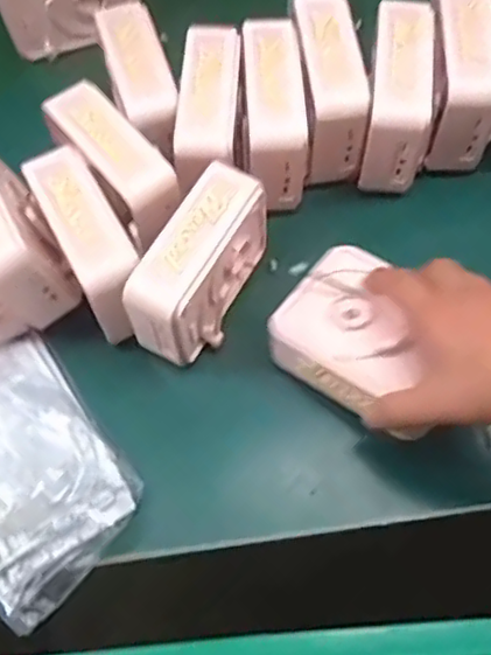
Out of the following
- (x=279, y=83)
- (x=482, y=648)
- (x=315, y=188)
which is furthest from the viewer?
(x=315, y=188)

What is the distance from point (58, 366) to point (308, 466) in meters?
0.209

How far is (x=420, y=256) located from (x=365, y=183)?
0.084 m

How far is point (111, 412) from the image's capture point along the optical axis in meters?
0.566

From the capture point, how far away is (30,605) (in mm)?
483

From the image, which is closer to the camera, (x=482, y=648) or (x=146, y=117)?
(x=482, y=648)

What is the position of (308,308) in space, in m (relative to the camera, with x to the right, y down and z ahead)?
(0.044, -0.013, 0.516)

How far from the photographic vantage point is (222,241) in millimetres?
503

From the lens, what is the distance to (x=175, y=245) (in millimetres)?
481

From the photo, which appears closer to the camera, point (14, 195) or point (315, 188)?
point (14, 195)

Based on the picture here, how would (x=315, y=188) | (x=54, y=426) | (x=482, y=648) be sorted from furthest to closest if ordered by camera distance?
(x=315, y=188) > (x=54, y=426) > (x=482, y=648)

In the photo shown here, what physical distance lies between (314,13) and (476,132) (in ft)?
0.513

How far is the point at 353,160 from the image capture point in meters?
0.584

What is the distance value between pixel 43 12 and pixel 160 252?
328 mm

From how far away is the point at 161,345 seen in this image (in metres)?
0.526

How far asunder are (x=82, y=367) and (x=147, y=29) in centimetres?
26.8

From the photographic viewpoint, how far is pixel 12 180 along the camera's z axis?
1.766 ft

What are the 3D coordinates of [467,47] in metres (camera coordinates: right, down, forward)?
(0.169, -0.213, 0.557)

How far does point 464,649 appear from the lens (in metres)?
0.398

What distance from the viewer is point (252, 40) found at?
559 millimetres

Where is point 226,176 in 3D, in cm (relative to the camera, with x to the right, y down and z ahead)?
(-1.3, -10.5, 50.7)

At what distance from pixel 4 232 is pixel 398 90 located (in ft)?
0.984

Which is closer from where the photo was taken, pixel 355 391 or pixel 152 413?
pixel 355 391
